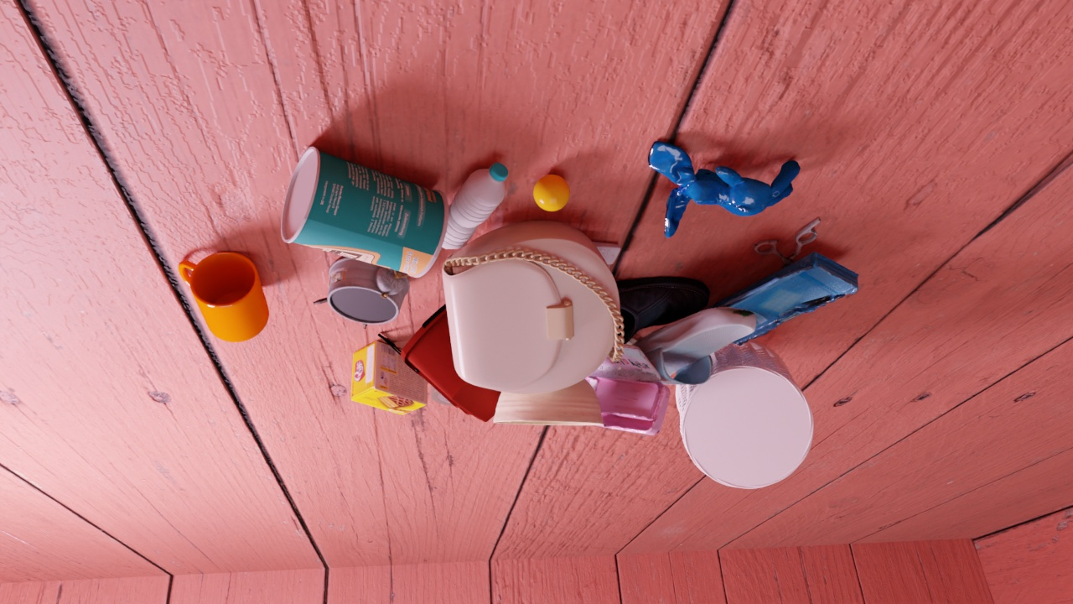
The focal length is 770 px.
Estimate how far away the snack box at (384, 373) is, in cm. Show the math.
Edge pixels: (350, 385), (428, 385)
True span ≈ 12.1 cm
Apparent span = 428 - 350 = 78 px
Depth = focal length · true span / apparent span = 770 · 12.1 / 78 = 119.4 cm
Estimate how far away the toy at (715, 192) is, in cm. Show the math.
Edge pixels: (667, 198), (800, 167)
True span ≈ 15.0 cm
Apparent span = √((800 - 667)² + (198 - 167)²) = 137 px
Depth = focal length · true span / apparent span = 770 · 15.0 / 137 = 84.3 cm
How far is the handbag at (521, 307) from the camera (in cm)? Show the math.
Edge pixels: (444, 305), (620, 305)
True span ≈ 21.7 cm
Apparent span = 620 - 444 = 176 px
Depth = focal length · true span / apparent span = 770 · 21.7 / 176 = 94.9 cm
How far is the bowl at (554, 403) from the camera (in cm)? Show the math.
Edge pixels: (496, 405), (599, 405)
True span ≈ 14.1 cm
Apparent span = 599 - 496 = 103 px
Depth = focal length · true span / apparent span = 770 · 14.1 / 103 = 105.4 cm
